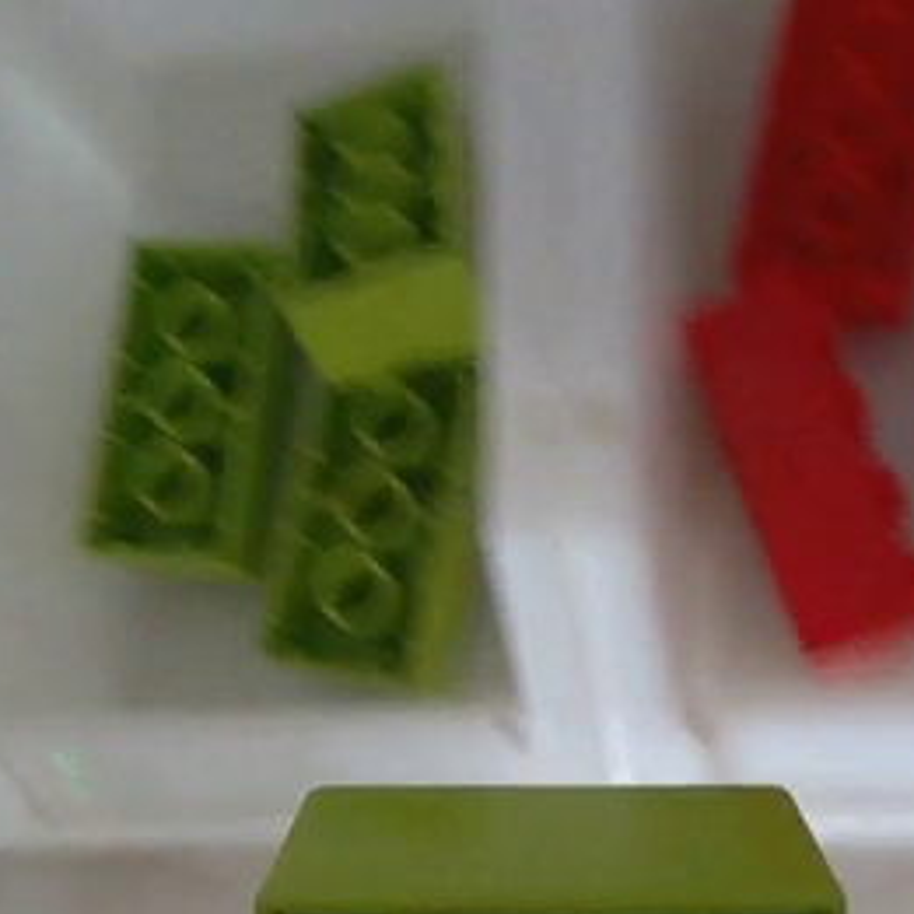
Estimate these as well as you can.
[request] Set the gripper width for the lime green lego @ <204, 369>: how wide is it? Roughly is fine.
[reply] 4 cm
[request] How long does the lime green lego @ <204, 369> measure from end to end? Roughly is fine.
[reply] 6 cm
